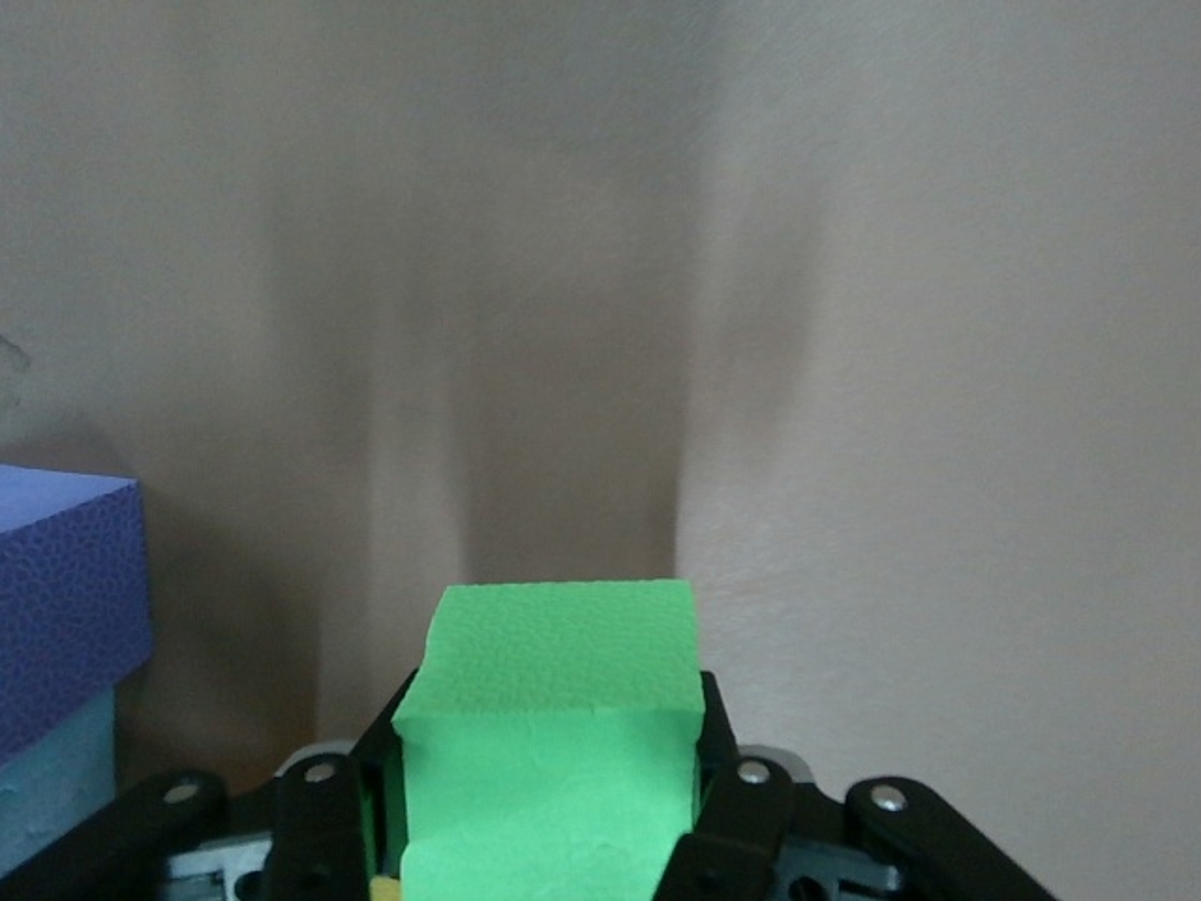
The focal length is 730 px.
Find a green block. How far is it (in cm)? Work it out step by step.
Position in the image: (552, 712)
Edge pixels: (404, 740), (695, 740)
Size in pixels = 695 - 404 = 291 px
Physical size ≈ 5.1 cm
Depth = focal length * physical size / size in pixels = 730 * 5.1 / 291 = 12.8 cm
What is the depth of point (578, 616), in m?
0.16
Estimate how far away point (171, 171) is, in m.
0.20
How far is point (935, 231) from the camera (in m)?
0.19
